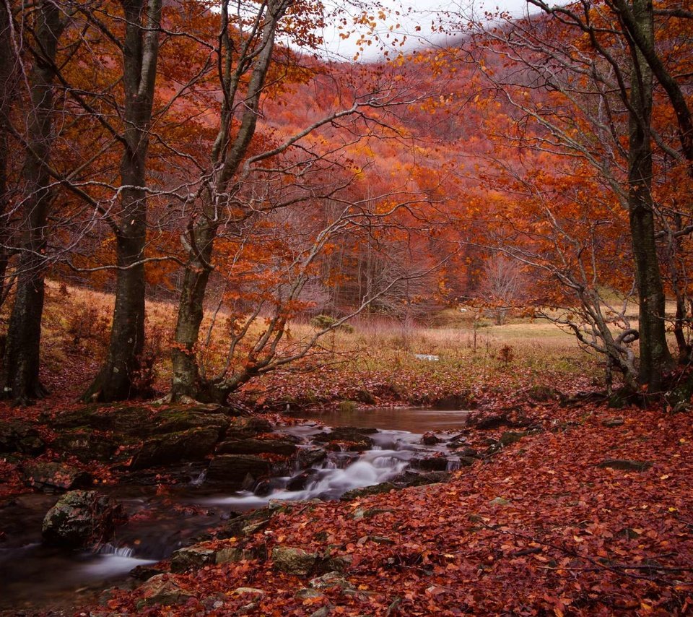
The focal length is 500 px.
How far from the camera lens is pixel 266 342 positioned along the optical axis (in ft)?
34.1

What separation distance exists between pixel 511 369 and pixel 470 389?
10.8 feet

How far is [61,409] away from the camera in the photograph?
9.50 metres

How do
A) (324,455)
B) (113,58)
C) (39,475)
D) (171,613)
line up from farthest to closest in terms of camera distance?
(113,58) → (324,455) → (39,475) → (171,613)

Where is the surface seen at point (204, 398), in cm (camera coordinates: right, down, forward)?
(-290, 184, 1030)

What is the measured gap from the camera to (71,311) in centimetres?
1823

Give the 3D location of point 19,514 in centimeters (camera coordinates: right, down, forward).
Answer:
(-418, 263, 643)

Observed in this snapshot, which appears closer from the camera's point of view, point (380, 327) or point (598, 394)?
point (598, 394)

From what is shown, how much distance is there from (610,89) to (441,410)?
9705 millimetres

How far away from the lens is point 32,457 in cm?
801

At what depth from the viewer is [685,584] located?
3.05 meters

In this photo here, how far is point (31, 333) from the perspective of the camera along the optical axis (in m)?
10.4

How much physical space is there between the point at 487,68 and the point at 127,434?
921 cm

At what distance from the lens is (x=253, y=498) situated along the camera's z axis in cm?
777

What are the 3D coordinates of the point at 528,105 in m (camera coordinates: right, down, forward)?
(3.80, -4.25, 10.53)

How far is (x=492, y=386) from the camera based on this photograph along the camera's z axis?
1723 cm

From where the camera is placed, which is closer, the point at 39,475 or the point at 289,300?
the point at 39,475

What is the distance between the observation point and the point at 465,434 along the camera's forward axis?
11.2 meters

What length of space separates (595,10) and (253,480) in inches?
406

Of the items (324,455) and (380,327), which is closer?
(324,455)

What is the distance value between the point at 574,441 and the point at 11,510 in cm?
784

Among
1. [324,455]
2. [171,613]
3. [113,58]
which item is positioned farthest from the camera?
[113,58]

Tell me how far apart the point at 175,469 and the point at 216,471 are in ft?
2.39
